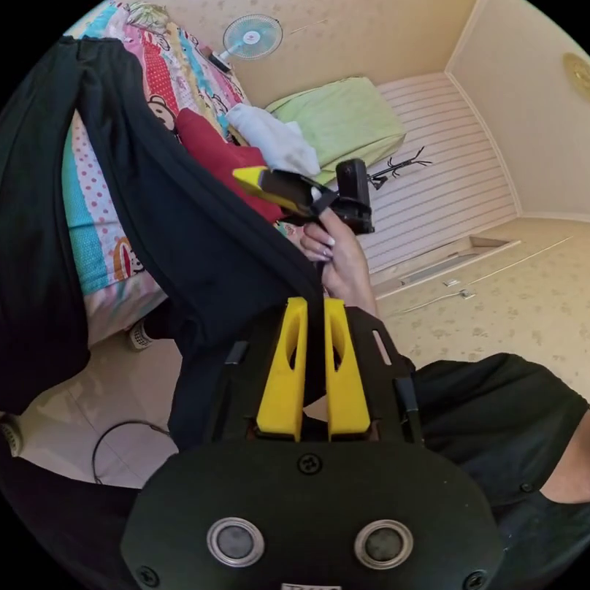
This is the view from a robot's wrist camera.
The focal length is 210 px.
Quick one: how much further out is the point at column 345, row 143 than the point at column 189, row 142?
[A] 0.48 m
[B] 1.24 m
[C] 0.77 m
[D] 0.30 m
B
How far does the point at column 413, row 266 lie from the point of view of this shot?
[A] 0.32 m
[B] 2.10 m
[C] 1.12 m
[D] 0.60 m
B
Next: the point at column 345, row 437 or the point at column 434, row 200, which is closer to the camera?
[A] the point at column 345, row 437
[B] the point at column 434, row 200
A
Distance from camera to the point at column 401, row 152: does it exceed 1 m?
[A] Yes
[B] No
A
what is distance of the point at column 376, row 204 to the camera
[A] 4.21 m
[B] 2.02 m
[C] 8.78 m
B
